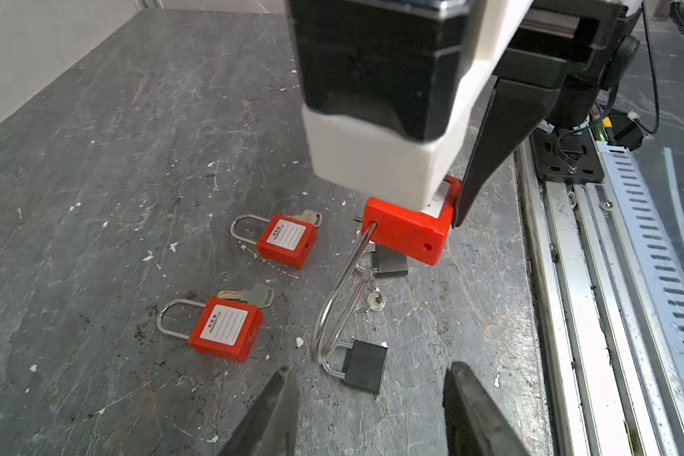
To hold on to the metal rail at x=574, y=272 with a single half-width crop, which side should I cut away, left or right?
Left.
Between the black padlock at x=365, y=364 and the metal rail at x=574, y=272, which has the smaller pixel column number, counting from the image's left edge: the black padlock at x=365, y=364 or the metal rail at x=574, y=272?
The black padlock.
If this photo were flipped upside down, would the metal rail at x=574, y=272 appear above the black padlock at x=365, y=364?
No.
